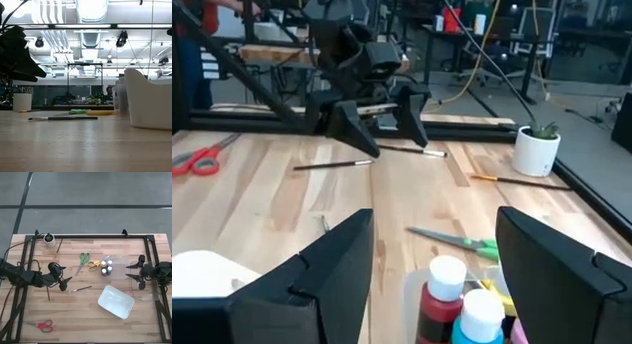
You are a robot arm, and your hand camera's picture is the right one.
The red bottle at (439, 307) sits 0.165 meters from the gripper's fingertips.
